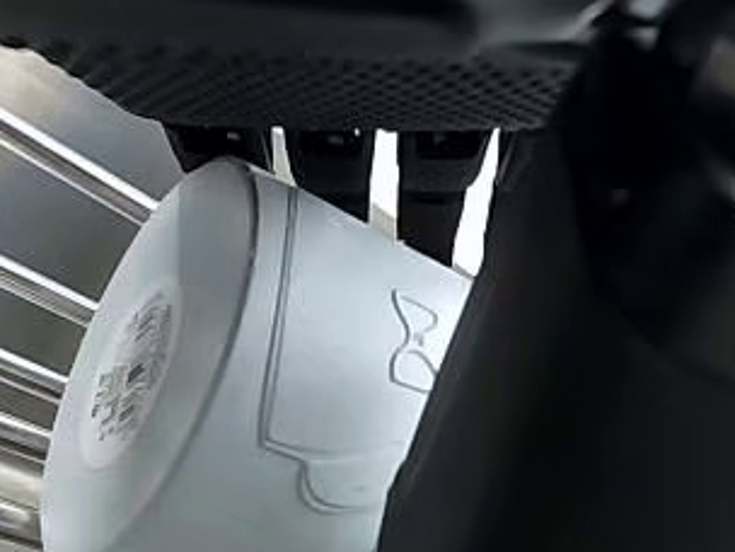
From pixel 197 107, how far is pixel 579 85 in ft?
0.15

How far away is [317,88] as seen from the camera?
2.98 inches

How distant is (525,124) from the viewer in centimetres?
8.4

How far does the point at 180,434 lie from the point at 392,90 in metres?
0.05

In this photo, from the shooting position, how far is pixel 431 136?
0.11 metres

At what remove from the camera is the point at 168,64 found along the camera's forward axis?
72 millimetres

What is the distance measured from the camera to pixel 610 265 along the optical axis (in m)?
0.05

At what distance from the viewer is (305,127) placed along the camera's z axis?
87 mm

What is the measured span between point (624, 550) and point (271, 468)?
46mm

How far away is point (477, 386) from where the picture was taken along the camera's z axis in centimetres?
5.4

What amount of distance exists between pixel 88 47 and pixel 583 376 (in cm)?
5.3

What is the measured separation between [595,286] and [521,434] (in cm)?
1.2

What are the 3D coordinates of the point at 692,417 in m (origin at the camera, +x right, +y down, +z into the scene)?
(0.021, 0.009, 0.046)

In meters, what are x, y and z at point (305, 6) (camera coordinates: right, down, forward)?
(-0.004, -0.018, 0.052)

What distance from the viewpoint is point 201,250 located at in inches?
3.89

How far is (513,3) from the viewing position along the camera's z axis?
5.0 cm

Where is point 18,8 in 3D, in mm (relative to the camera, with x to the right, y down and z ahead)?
(-26, -20, 56)
